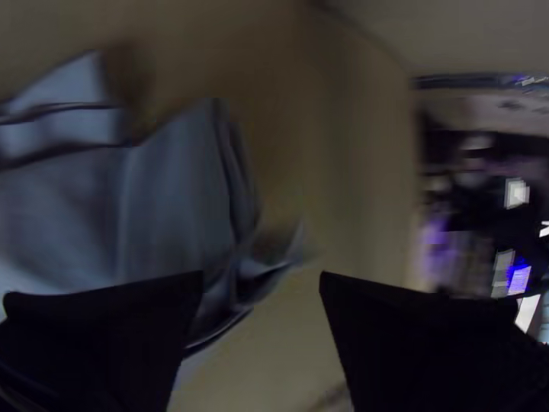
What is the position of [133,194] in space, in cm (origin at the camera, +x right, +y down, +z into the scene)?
(-11.1, -1.0, 18.6)

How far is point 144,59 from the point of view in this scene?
19.4 centimetres

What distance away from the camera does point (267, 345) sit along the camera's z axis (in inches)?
12.35

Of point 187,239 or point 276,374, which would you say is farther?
point 276,374

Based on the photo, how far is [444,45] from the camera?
404 millimetres

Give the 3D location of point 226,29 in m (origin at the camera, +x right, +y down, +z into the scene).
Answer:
(-0.052, -0.199, 0.244)

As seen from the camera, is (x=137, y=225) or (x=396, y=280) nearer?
(x=137, y=225)

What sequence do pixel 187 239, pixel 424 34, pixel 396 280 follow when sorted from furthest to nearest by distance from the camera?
pixel 396 280 → pixel 424 34 → pixel 187 239

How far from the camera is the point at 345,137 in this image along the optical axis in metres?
0.390

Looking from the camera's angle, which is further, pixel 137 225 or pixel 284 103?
pixel 284 103

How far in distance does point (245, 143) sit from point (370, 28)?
358 mm

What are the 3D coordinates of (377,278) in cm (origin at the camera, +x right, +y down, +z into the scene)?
(21.4, 14.8, 50.4)

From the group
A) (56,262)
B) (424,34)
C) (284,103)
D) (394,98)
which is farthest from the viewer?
(394,98)

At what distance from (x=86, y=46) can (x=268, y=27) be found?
21.9 cm

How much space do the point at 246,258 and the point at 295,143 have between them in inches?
5.99

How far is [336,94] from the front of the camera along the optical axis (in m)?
0.373

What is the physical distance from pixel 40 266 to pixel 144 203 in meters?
0.104

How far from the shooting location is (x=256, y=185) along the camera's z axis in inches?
11.27

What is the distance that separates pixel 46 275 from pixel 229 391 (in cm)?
26.2

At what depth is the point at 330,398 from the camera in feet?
1.506

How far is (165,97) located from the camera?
214mm

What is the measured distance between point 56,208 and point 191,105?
0.153 metres

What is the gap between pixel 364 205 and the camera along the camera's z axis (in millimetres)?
438
